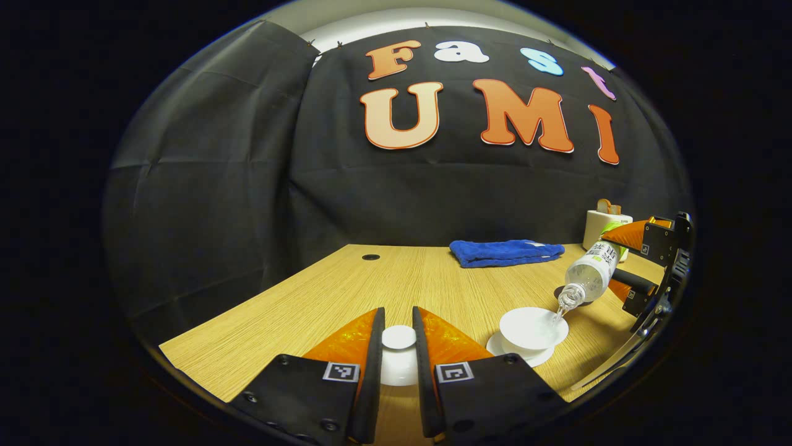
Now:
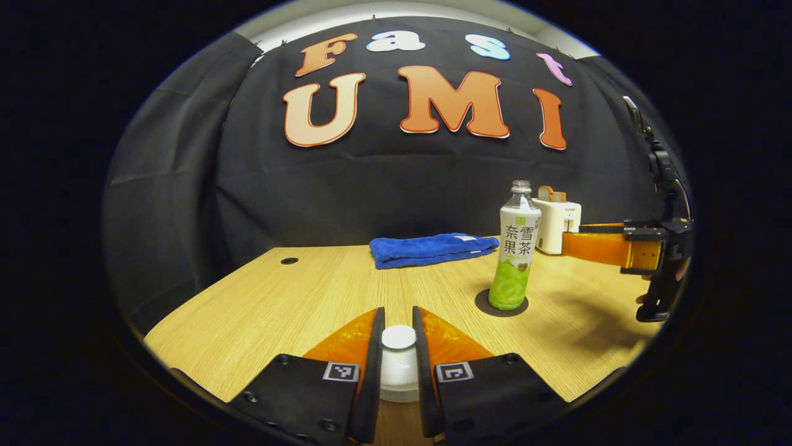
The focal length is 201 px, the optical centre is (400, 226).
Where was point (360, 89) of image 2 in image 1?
[439, 98]
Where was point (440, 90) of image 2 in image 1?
[513, 104]
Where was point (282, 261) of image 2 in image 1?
[363, 257]
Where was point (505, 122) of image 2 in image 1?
[570, 138]
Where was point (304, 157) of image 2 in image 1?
[385, 159]
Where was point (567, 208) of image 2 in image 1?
[622, 220]
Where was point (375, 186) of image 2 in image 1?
[458, 191]
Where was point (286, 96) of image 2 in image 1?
[363, 98]
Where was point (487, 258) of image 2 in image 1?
[555, 263]
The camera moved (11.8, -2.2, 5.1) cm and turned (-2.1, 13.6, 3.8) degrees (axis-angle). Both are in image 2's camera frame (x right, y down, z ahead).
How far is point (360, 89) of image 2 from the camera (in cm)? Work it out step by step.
In image 1: (439, 98)
Lens distortion: too large to triangulate
Depth ~ 57.1 cm
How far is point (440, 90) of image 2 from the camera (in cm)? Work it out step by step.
In image 1: (513, 104)
Lens distortion: too large to triangulate
Depth ~ 56.1 cm
